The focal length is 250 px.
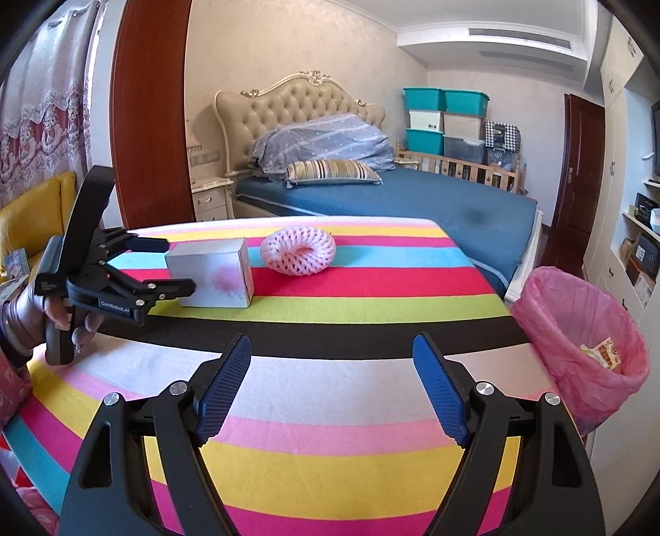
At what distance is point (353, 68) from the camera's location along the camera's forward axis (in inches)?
87.52

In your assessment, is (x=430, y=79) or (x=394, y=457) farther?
(x=430, y=79)

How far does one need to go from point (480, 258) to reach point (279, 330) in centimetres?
74.1

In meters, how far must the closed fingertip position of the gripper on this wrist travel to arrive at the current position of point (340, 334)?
0.104

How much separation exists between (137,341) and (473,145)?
342.8 cm

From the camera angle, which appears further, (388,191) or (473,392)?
(388,191)

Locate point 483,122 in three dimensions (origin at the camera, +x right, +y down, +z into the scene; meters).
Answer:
(1.865, -1.851, 2.326)

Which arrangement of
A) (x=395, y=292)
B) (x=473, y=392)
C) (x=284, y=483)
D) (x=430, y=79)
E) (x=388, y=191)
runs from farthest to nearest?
1. (x=430, y=79)
2. (x=388, y=191)
3. (x=395, y=292)
4. (x=284, y=483)
5. (x=473, y=392)

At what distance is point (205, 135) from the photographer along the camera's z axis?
1.587 meters

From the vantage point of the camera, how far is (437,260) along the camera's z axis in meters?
0.354

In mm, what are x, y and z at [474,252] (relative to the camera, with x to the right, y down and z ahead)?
(471, -68, 747)

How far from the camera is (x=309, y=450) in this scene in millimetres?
136

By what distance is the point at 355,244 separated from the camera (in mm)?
395

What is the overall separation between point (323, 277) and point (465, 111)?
3324mm

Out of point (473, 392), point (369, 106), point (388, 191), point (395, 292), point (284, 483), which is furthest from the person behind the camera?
point (369, 106)

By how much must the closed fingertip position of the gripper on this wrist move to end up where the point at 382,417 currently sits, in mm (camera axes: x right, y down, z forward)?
(34, 66, 27)

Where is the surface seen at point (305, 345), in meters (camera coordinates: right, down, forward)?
(-0.024, 0.065, 0.220)

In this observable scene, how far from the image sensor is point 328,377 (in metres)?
0.189

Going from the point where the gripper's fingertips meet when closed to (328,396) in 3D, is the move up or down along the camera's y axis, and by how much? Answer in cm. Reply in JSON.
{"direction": "down", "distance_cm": 5.6}

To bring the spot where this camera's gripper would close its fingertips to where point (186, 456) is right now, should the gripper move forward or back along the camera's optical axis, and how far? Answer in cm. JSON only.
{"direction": "back", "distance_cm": 8.5}

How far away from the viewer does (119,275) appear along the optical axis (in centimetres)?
17.1

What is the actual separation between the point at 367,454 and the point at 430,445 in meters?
0.043

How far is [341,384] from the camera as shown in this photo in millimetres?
184

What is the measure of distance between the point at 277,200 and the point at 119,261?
3.864 ft

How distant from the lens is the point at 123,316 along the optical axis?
160mm

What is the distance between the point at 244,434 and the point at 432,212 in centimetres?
103.6
